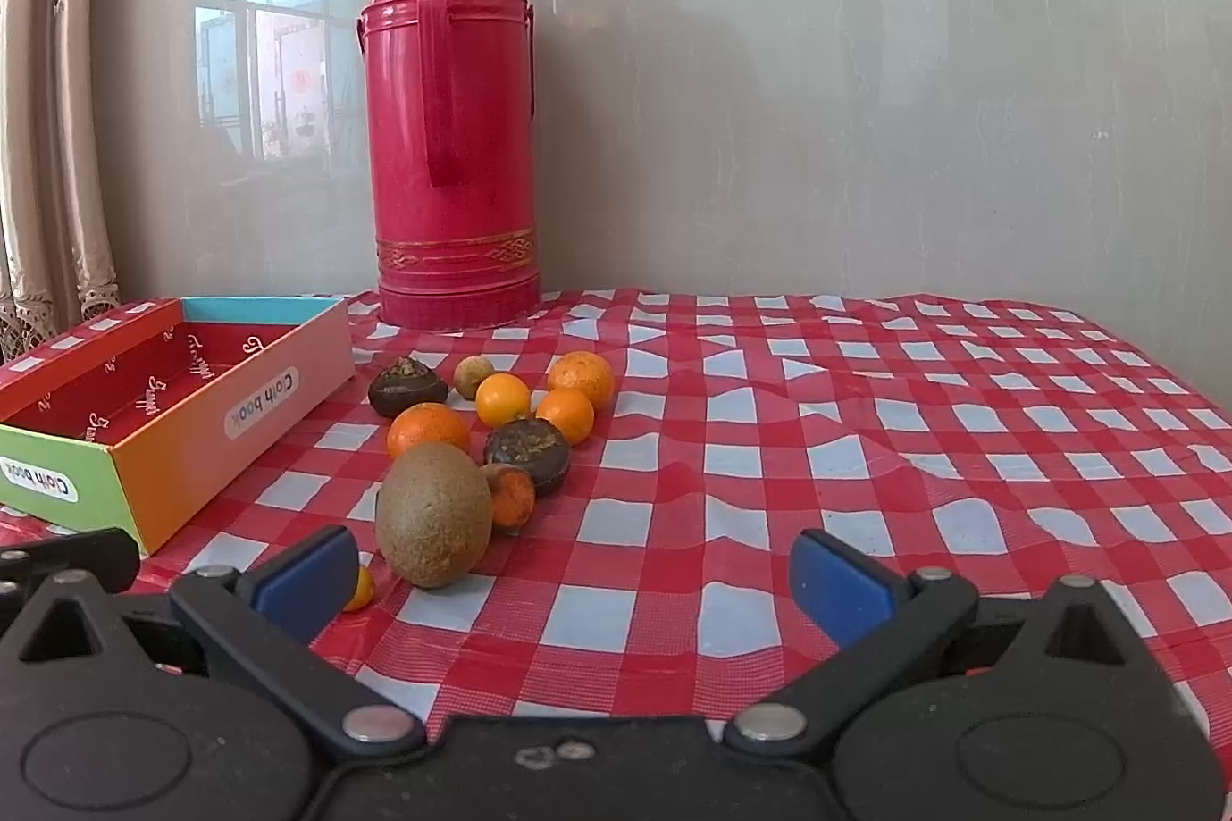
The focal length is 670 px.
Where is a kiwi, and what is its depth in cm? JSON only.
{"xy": [431, 505], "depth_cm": 23.9}
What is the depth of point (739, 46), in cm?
57.1
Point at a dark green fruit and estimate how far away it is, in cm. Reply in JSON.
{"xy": [531, 445], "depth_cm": 31.4}
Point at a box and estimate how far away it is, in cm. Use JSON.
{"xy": [84, 453], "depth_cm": 23.7}
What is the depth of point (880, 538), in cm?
26.4
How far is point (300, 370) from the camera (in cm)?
38.9
